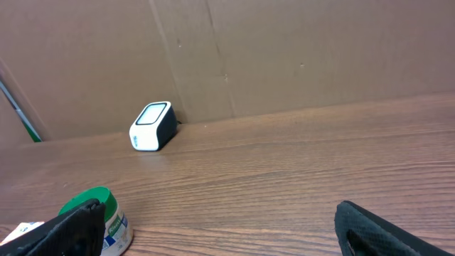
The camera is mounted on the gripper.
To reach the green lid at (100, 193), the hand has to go left.
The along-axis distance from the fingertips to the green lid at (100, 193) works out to 17 cm.
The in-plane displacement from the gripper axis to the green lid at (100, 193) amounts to 17 cm left and 14 cm down.
